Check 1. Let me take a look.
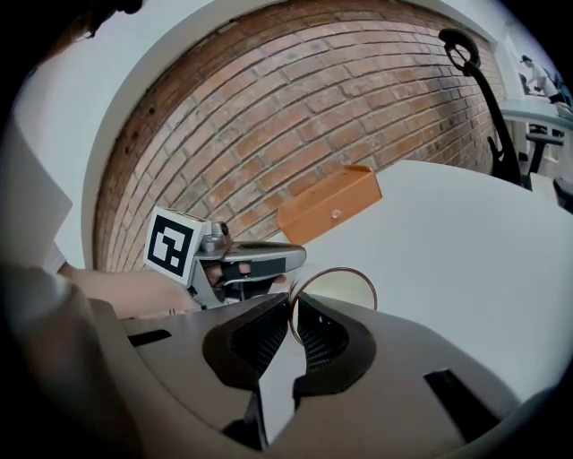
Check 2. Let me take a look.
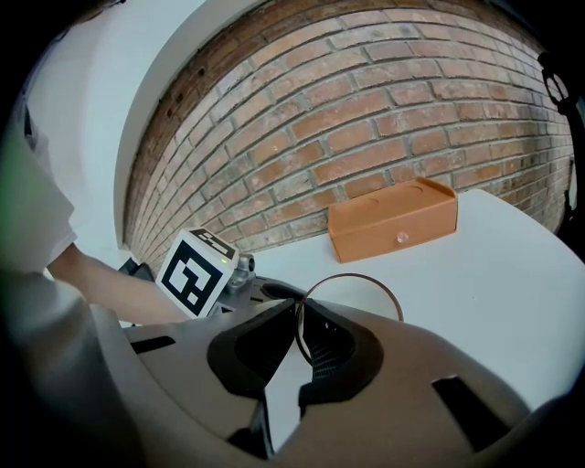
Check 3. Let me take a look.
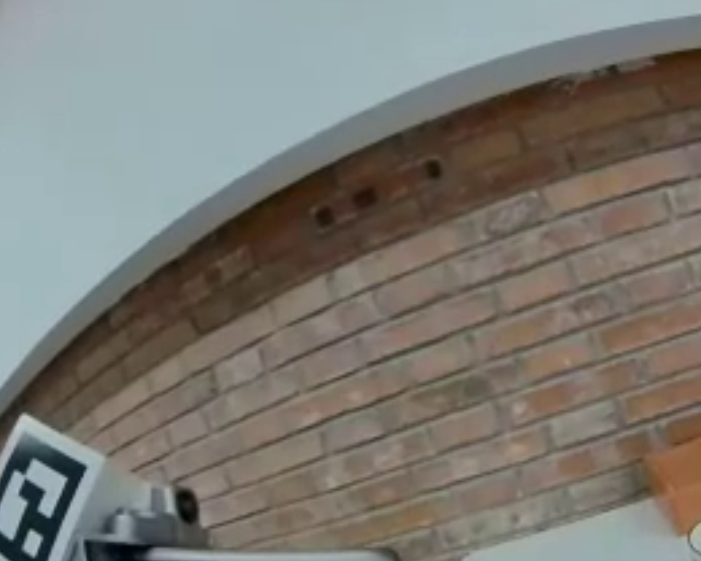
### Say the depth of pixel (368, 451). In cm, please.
67.1

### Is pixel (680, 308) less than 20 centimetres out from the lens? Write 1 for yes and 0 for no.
0

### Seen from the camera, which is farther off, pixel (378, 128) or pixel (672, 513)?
pixel (378, 128)

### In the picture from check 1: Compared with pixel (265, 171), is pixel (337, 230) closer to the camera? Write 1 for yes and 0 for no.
1

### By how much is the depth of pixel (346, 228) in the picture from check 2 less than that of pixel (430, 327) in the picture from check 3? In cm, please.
40.8

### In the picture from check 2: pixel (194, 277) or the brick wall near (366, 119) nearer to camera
pixel (194, 277)

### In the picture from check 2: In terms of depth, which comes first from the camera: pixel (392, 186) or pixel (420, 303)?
pixel (420, 303)

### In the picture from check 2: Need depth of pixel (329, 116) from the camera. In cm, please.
25.1

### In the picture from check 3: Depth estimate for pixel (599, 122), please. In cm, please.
57.0

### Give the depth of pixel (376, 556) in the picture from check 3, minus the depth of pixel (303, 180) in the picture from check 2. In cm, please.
-19.2

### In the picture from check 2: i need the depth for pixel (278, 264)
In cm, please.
37.6

